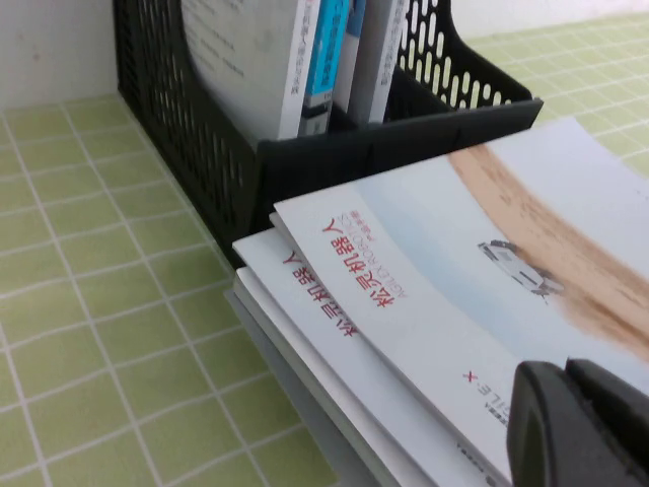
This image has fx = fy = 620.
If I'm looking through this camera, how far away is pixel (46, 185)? 19.1 inches
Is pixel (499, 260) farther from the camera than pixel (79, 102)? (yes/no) no
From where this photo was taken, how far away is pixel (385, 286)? 13.9 inches
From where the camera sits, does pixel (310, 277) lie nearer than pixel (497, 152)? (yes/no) yes
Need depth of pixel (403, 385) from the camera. 12.3 inches
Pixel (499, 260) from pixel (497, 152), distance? 4.5 inches
